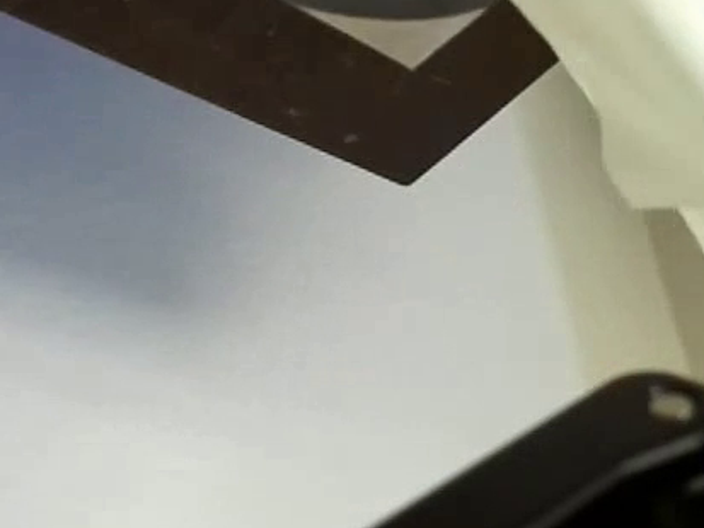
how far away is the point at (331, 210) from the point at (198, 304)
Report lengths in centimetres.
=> 20.4 centimetres
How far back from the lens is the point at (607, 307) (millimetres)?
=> 1395 millimetres
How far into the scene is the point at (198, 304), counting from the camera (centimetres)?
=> 97.6 centimetres
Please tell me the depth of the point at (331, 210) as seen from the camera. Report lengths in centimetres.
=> 114.1 centimetres
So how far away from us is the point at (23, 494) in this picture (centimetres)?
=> 80.7 centimetres
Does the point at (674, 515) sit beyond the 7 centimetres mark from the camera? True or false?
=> True
